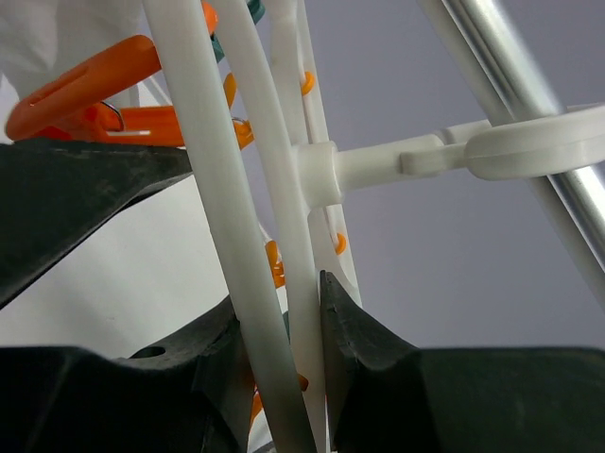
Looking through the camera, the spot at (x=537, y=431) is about 2.9 centimetres away.
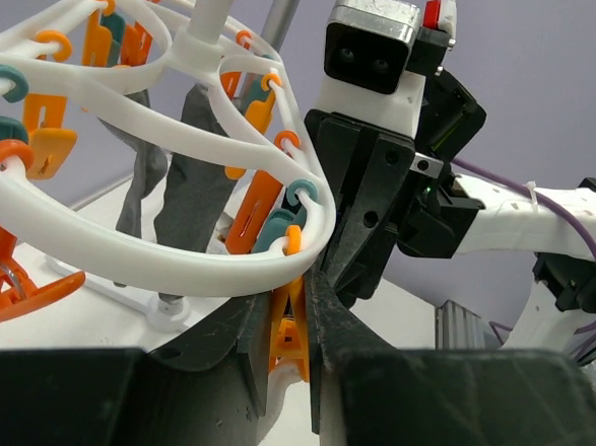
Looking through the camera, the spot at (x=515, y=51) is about 64.1 centimetres away.
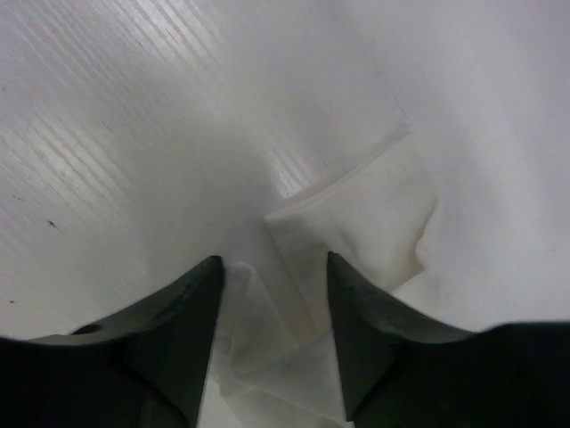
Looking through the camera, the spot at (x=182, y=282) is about 10.9 centimetres away.
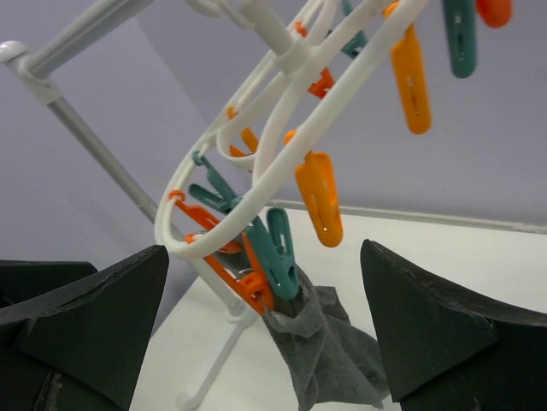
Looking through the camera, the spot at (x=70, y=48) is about 29.6 centimetres away.
